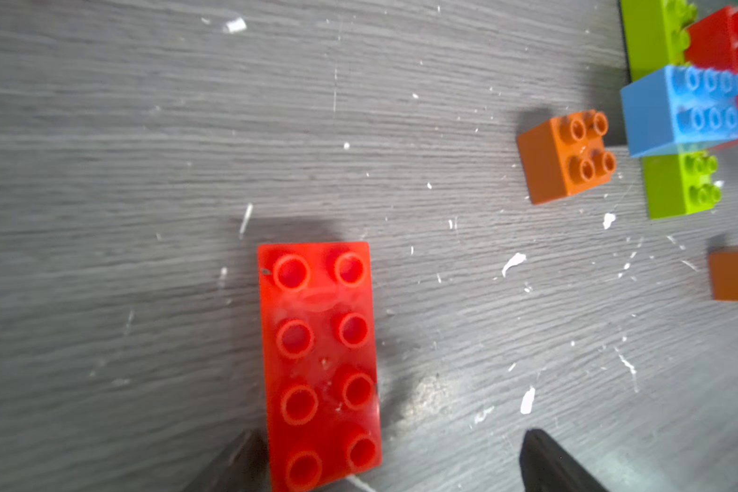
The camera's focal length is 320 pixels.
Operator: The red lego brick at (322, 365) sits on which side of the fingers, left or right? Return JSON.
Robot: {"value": "left"}
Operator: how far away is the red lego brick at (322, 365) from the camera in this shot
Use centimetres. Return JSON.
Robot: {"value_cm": 8.3}
